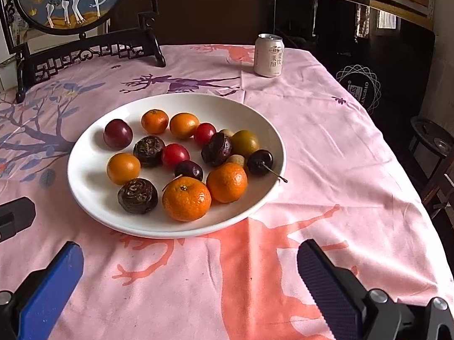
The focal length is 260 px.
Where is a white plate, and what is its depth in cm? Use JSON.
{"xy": [87, 185], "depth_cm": 27.4}
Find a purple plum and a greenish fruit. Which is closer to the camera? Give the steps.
Purple plum: at (117, 133), depth: about 32.1 cm
Greenish fruit: at (244, 142), depth: about 29.0 cm
Depths: 29.0 < 32.1
Closer to the camera: greenish fruit
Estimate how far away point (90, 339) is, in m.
0.17
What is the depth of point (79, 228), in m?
0.25
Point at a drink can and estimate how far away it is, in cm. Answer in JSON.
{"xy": [269, 55], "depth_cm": 49.5}
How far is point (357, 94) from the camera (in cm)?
110.7
